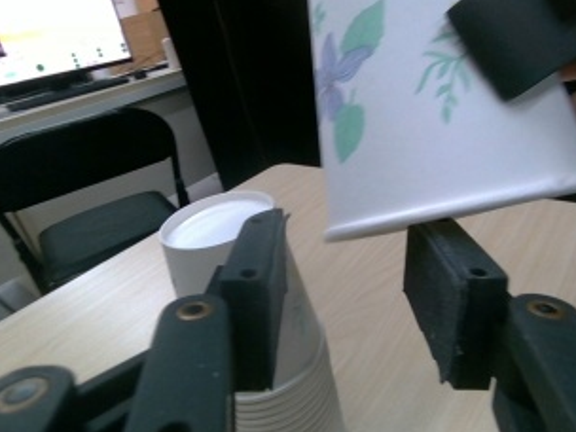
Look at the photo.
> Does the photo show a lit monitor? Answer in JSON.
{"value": true}
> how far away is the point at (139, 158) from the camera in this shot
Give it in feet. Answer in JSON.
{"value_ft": 3.5}
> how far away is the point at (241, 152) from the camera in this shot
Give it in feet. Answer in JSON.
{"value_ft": 5.2}
